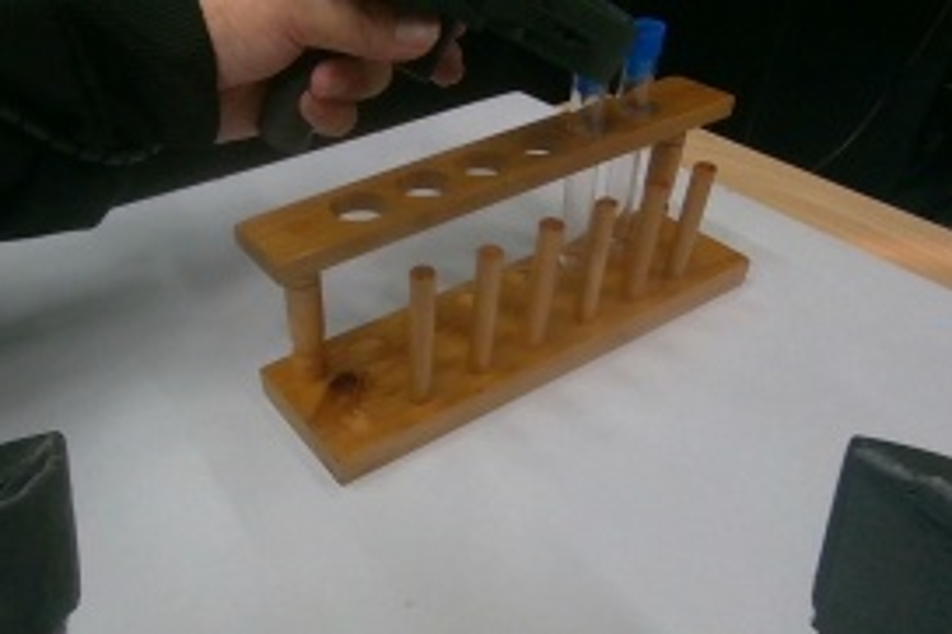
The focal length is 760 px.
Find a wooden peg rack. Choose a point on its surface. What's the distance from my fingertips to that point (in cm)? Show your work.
Where the fingertips would meet: at (426, 464), depth ≈ 11.2 cm
Wooden peg rack: at (379, 387), depth ≈ 31.8 cm
Ahead = object depth - fingertip depth = 31.8 - 11.2 = 20.6 cm
Right of the fingertips ≈ -0.3 cm
Down from the fingertips ≈ -2.0 cm
Straight-line distance = √(ahead² + right² + down²) = √(20.6² + (-0.3)² + (-2.0)²) = 20.7 cm
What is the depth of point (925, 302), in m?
0.365
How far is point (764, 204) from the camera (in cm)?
44.2
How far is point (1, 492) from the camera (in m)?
0.074
